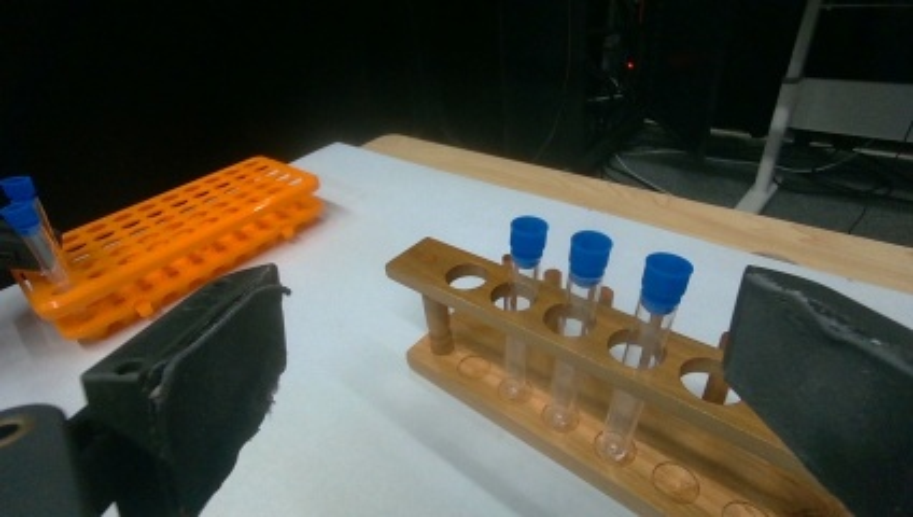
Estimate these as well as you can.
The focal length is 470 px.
Input: Suppose the robot spins its wrist half a turn around the camera's viewing axis. Would the smooth blue plastic cap at (528, 227) then appear right or left of the end test tube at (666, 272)?
Output: Right
Input: If your gaze crosses the photo side to side and lands on the smooth blue plastic cap at (528, 227) earlier than the end test tube, which edge is it heading toward, right or left?
Output: Right
